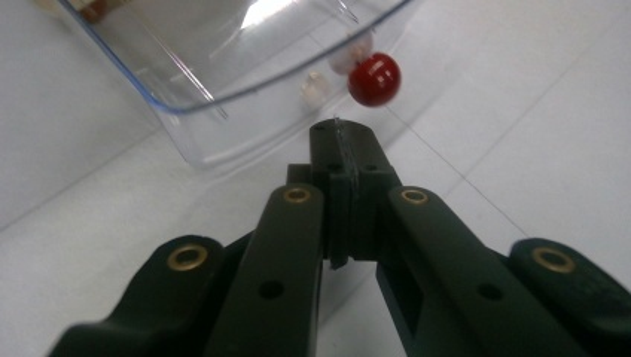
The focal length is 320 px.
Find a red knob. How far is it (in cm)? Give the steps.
Pixel: (372, 78)
Endpoints: (356, 100), (395, 61)
Size in the image = √((395 − 356)² + (100 − 61)²) = 55 px
Actual size ≈ 1.7 cm
Depth = focal length × actual size ÷ size in the image = 320 × 1.7 ÷ 55 = 9.9 cm
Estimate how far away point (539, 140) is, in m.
0.14
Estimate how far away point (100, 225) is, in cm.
11.0
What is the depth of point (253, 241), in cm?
6.4
